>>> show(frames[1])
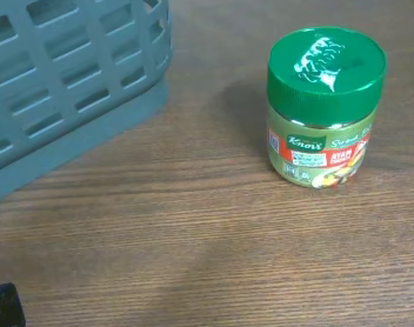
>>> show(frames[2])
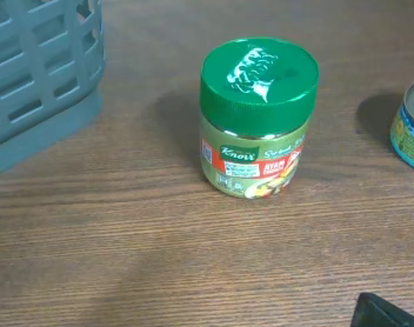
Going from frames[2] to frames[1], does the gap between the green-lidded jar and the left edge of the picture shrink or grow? Grow.
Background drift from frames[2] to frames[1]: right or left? Right.
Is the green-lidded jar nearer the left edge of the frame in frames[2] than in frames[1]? Yes.
